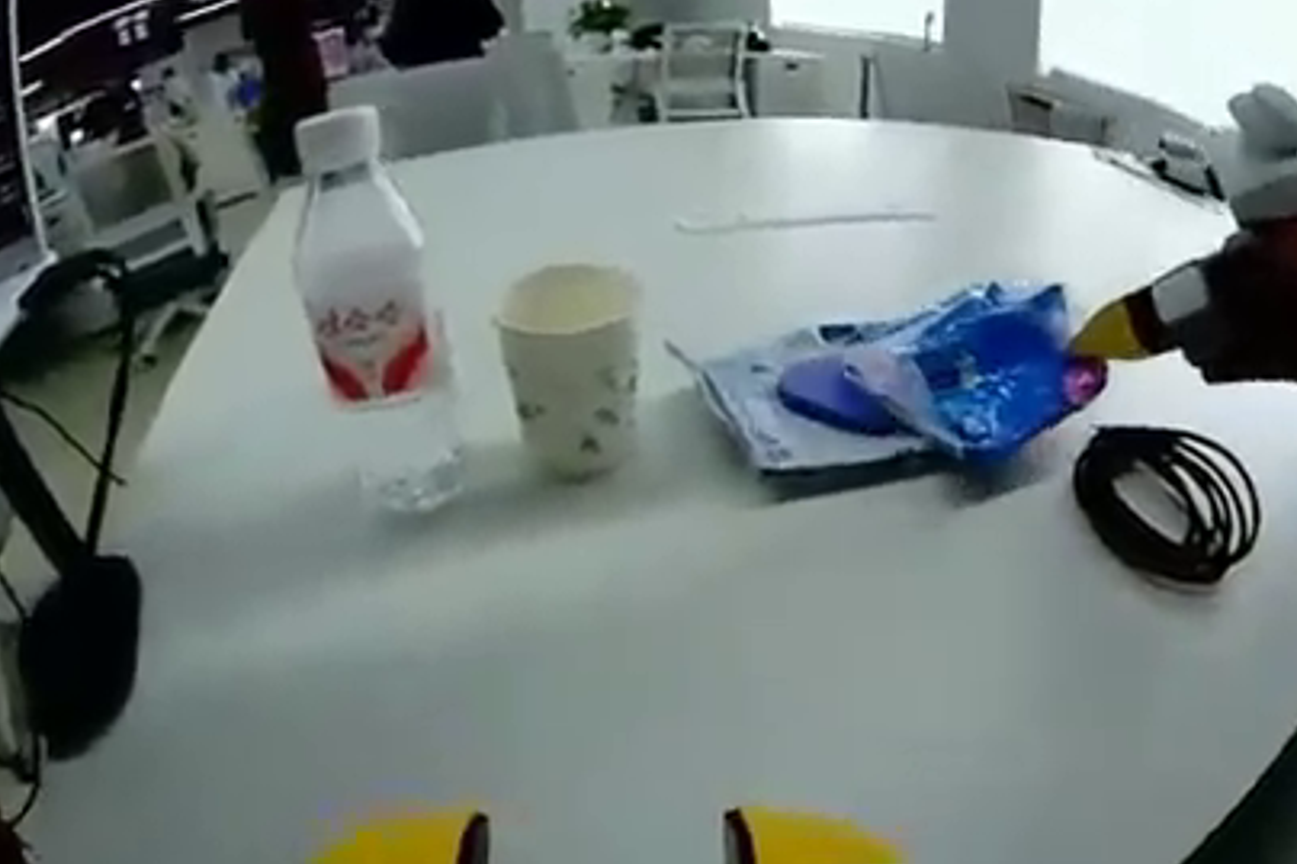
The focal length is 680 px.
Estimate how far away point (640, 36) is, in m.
2.98
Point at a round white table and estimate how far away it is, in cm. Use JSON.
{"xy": [618, 621], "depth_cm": 24.9}
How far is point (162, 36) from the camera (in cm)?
211.8
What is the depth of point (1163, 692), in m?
0.20
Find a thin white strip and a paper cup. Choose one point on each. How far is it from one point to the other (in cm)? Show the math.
Thin white strip: at (810, 220), depth ≈ 58.8 cm
Paper cup: at (573, 367), depth ≈ 26.4 cm
Gap across the image ≈ 30.9 cm
Depth gap = 58.8 − 26.4 = 32.4 cm
Straight-line distance = √(gap across the image² + depth gap²) = √(30.9² + 32.4²) = 44.8 cm
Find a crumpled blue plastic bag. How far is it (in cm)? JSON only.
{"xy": [910, 377], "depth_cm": 28.7}
